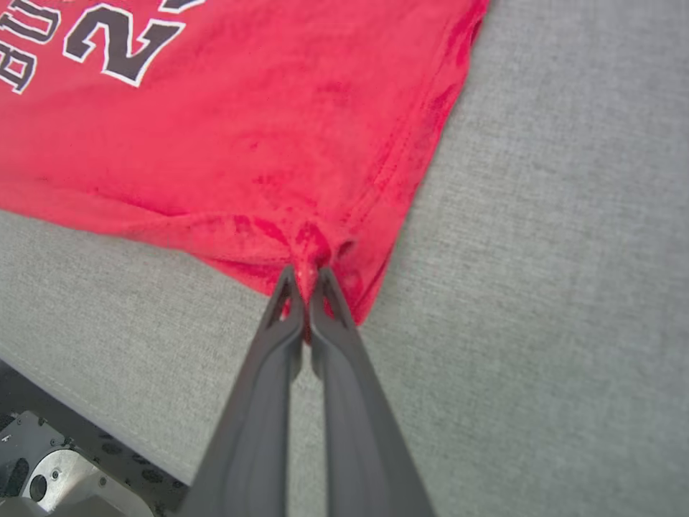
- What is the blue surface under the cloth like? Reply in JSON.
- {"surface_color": "grey, not blue", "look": "plain, fabric-like weave"}
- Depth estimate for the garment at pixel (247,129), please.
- The camera is separated from the garment at pixel (247,129) by 0.154m.
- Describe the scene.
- A gripper with two dark grey fingers is pinching the corner of a red piece of clothing with dark, white-outlined lettering and numbers. The cloth lies on a grey, fabric-like surface. Part of some metal hardware shows in the bottom left corner.
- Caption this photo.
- Gripper pinching a red jersey
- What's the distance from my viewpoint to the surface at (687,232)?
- Measured from the camera, the surface at (687,232) is 0.132m away.
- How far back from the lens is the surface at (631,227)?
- In this image, the depth of the surface at (631,227) is roughly 0.134m.
